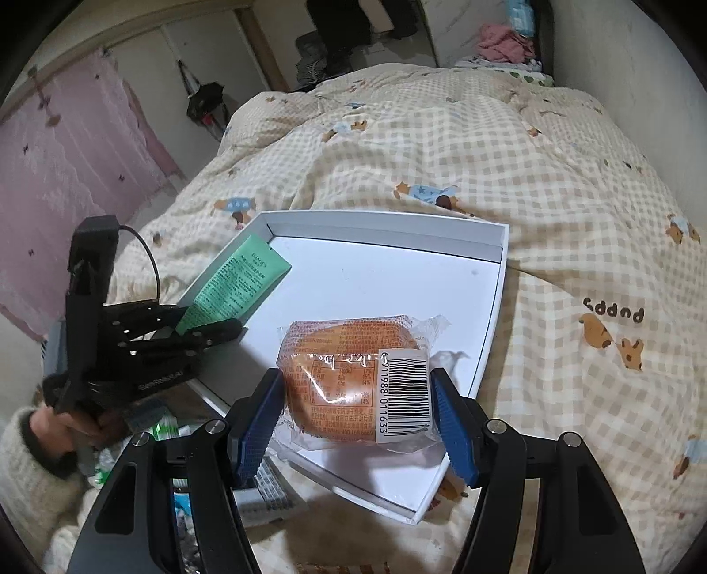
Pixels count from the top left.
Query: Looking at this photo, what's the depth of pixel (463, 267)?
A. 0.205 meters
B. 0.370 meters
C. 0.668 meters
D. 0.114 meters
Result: A. 0.205 meters
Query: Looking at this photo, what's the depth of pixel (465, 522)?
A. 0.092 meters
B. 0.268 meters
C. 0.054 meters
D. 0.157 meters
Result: A. 0.092 meters
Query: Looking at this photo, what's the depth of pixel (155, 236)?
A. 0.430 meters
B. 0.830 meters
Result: A. 0.430 meters
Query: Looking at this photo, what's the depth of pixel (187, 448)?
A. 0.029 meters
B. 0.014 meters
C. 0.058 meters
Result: C. 0.058 meters
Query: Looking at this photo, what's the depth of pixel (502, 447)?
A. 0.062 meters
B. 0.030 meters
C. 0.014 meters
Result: A. 0.062 meters
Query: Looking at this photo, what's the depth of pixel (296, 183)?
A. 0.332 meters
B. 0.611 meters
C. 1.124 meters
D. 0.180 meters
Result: A. 0.332 meters
